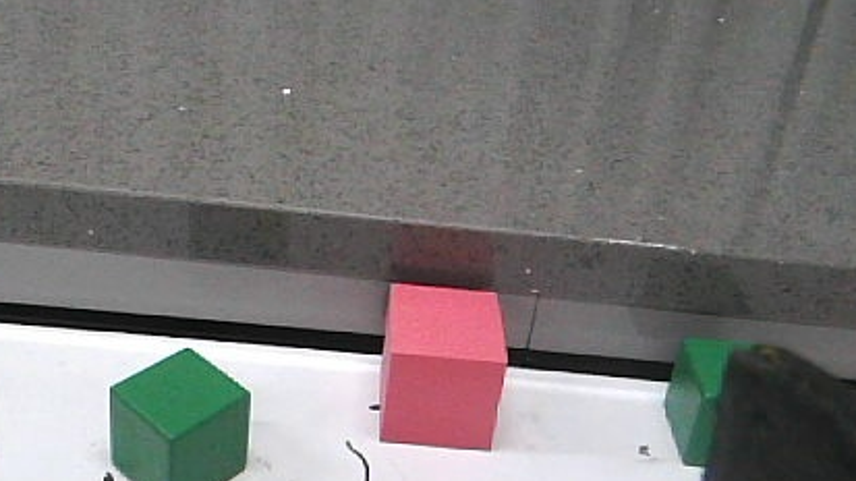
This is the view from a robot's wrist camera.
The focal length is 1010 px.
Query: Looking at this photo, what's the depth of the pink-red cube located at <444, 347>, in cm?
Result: 50.9
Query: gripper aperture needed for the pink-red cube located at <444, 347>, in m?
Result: 0.060
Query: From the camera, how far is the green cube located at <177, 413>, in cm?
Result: 46.7
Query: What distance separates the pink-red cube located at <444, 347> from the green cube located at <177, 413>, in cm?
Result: 13.5
